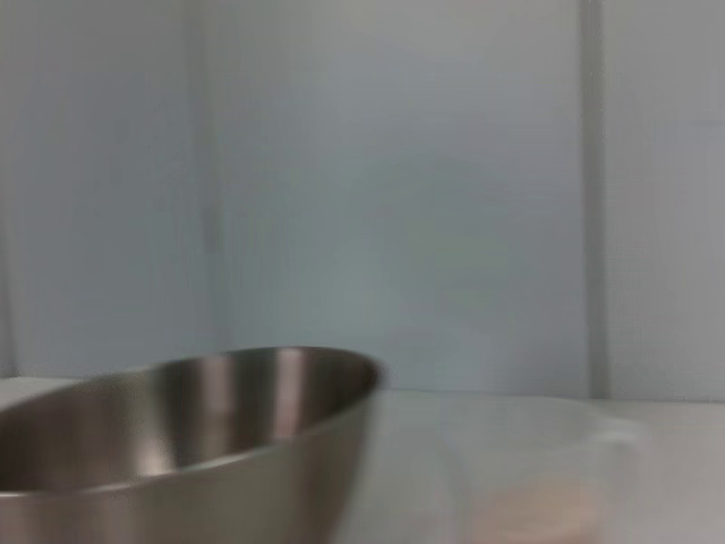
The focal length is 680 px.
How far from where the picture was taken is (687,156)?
0.522 metres

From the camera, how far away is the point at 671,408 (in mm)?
572

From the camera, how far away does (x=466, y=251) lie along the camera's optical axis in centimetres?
61.4

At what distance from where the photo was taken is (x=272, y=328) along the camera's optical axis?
0.711 meters

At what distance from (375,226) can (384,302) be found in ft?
0.245

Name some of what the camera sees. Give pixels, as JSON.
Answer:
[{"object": "cup", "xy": [534, 475]}]

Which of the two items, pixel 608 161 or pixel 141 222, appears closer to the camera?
pixel 608 161

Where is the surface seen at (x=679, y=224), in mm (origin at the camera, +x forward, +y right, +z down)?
(538, 240, -38)

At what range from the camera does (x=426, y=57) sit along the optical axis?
0.585 m

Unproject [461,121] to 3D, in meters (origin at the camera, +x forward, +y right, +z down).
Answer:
(0.585, 0.078, -0.129)

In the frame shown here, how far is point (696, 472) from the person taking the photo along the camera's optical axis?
1.560 ft

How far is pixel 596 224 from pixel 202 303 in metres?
0.418

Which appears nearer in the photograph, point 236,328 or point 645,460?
point 645,460

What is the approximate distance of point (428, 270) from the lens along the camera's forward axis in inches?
24.94

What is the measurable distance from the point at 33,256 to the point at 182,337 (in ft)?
0.702

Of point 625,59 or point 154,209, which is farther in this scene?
point 154,209

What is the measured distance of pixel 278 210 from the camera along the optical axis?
68.6cm

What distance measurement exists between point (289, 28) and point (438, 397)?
0.373 metres
